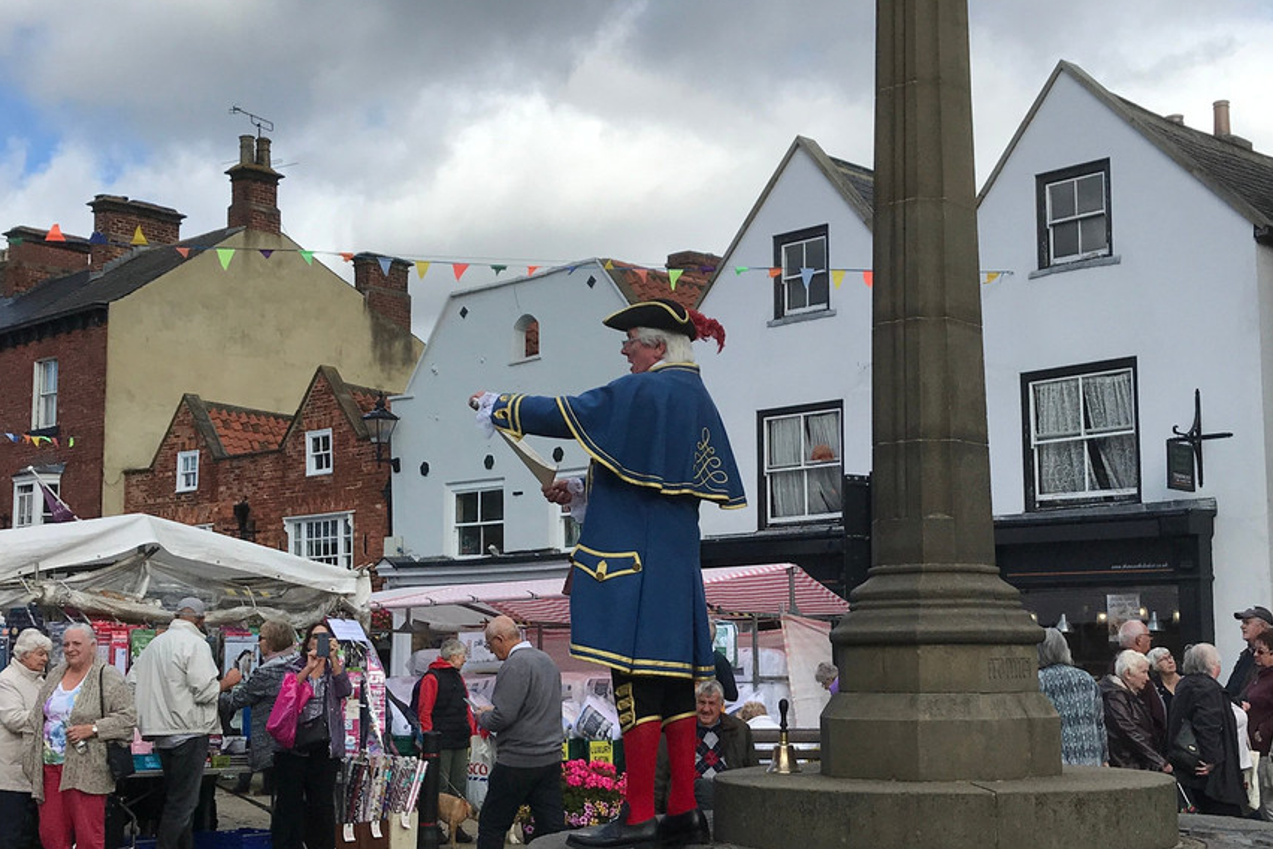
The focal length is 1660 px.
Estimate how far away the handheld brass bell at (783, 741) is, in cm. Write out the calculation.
Edge pixels: (786, 698), (778, 774)
Physical size: about 32.9 cm
Apparent size = sqrt((786 - 778)^2 + (774 - 698)^2) = 76 px
Depth = focal length * physical size / apparent size = 1660 * 32.9 / 76 = 718.6 cm
